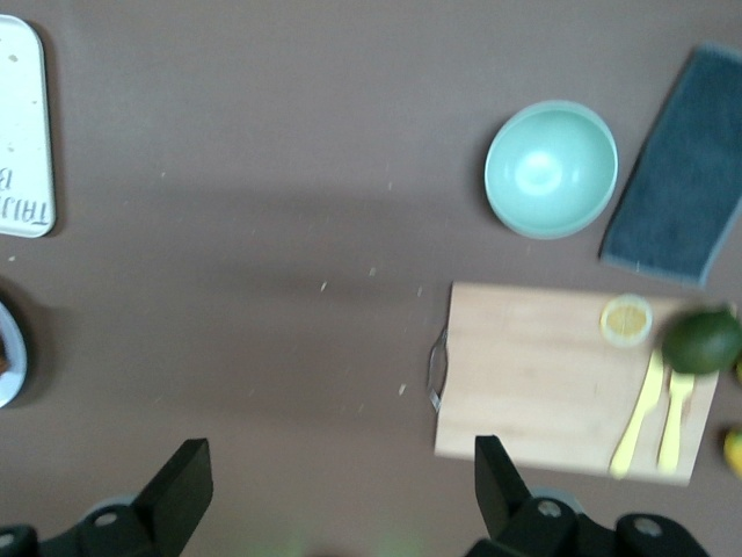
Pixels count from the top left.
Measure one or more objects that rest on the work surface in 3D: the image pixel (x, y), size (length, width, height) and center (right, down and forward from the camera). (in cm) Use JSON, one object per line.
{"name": "turquoise bowl", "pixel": [551, 170], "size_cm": [13.7, 12.9, 4.6], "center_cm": [19.1, -11.7, 48.8]}

